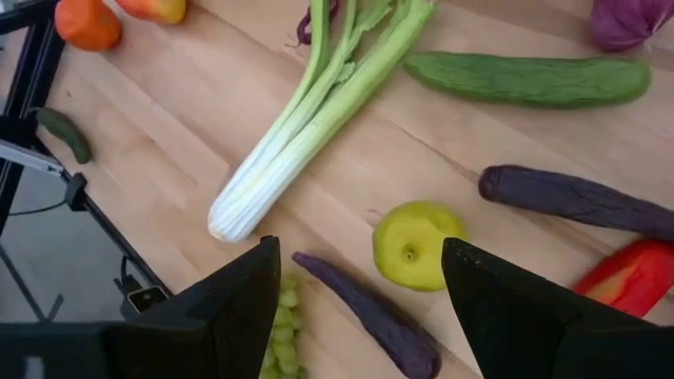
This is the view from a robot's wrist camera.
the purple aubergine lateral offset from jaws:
Right by 0.8 inches.
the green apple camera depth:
9.9 inches.
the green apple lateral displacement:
Right by 2.0 inches.
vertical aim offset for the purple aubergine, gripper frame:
Down by 5.8 inches.
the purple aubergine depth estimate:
11.9 inches.
